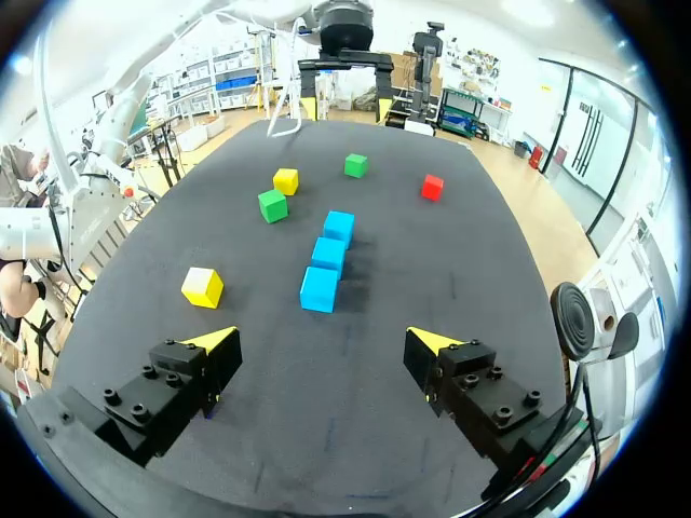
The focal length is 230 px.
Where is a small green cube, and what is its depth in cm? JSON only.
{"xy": [272, 200], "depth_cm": 28.2}
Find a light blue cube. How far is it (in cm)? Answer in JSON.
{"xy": [320, 283], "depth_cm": 20.1}
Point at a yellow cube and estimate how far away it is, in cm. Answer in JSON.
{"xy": [202, 286], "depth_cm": 19.1}
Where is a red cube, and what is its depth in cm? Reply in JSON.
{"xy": [433, 186], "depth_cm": 33.0}
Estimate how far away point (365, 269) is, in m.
0.25
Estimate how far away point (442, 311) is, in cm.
21.4
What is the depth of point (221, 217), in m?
0.30
